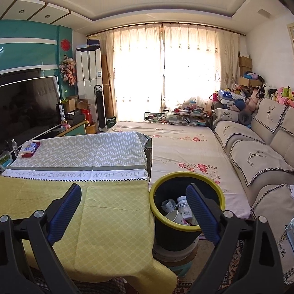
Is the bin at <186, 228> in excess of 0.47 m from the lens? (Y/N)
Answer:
N
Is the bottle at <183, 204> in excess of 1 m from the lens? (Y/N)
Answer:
N
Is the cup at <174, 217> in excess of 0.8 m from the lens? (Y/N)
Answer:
N
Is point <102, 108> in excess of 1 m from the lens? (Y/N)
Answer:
Y
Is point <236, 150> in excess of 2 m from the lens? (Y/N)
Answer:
N
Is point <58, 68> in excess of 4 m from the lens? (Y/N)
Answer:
N
